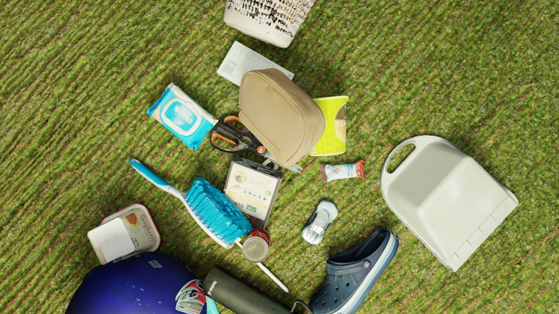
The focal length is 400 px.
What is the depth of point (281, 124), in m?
0.763
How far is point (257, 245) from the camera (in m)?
0.817
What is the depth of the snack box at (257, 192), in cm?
87.2
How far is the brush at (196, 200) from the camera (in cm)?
86.4
